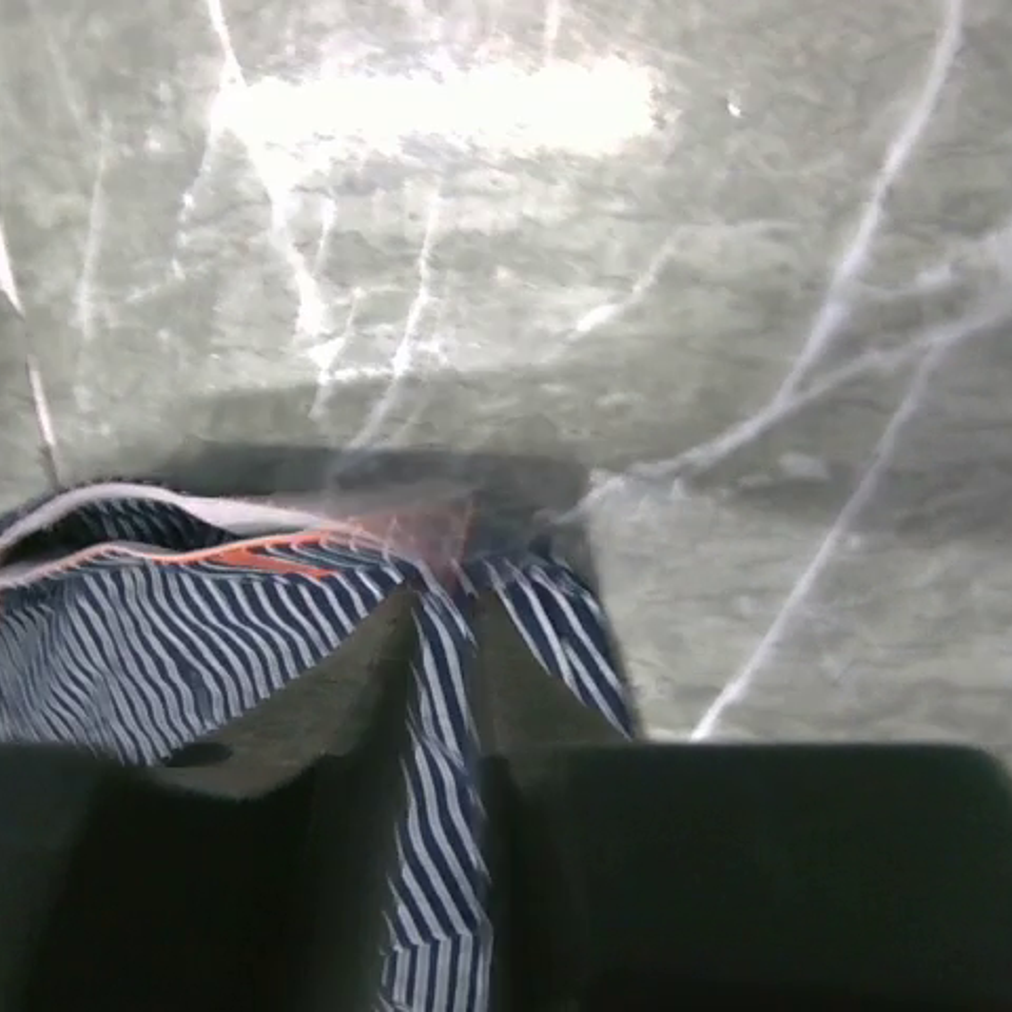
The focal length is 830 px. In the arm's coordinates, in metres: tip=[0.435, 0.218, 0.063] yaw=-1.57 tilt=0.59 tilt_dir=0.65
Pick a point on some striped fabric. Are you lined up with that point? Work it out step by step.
Striped fabric: pixel (121, 652)
Where the gripper would land: (526, 507)
Gap right in the image ~ -0.126 m
Gap up in the image ~ -0.067 m
Image right, in the arm's axes = (cos(yaw), sin(yaw)) = (cos(-1.57), sin(-1.57)) = (0.001, -1.000)
Image up, in the arm's axes = (-sin(yaw), cos(yaw)) = (1.000, 0.001)
Move = gap right * image right + gap up * image up = -0.126 * (0.001, -1.000) + (-0.067) * (1.000, 0.001) = (-0.067, 0.126) m
Target = tip + move = (0.435, 0.218) + (-0.067, 0.126) = (0.368, 0.344) m
Length of the move = sqrt((-0.067)**2 + 0.126**2) = 0.143 m
Lined up (within 0.02 m)? 0.143 >= 0.02, so no
